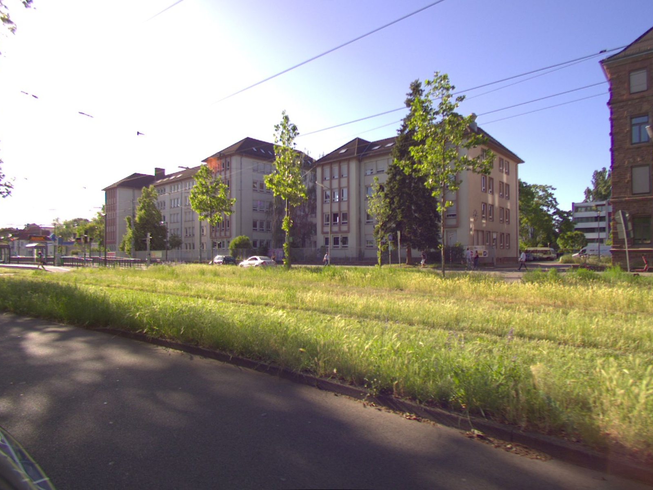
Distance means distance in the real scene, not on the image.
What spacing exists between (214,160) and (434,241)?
146 ft

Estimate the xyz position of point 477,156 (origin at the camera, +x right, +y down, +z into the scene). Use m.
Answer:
(5.52, -3.14, 14.78)

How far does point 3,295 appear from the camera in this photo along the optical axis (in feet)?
42.1

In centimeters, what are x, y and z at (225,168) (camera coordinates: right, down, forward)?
(-1666, -1230, 6755)

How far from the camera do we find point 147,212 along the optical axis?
79.7 meters

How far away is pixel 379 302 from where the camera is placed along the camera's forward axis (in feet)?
33.3

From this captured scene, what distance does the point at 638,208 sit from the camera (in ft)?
102

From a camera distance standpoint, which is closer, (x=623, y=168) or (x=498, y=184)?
(x=623, y=168)

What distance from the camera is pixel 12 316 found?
987cm

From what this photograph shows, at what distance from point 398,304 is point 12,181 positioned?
20190 mm

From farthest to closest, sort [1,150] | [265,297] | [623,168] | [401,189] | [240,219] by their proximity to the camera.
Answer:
1. [240,219]
2. [401,189]
3. [623,168]
4. [1,150]
5. [265,297]

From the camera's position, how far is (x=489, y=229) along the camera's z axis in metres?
49.2

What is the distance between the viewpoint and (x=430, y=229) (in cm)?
3907

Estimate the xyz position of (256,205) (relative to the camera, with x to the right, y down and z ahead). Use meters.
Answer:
(-11.77, -6.58, 69.10)

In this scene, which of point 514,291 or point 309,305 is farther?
point 514,291

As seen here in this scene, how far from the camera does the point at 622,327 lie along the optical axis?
251 inches

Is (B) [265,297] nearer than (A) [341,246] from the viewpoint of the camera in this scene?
Yes

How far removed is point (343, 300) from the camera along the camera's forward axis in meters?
10.7

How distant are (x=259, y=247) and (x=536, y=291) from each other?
59870 mm

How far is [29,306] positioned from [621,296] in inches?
592

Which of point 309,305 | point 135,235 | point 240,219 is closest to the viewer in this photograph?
point 309,305

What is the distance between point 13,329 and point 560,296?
12.9 metres

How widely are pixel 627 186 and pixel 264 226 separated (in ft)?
169
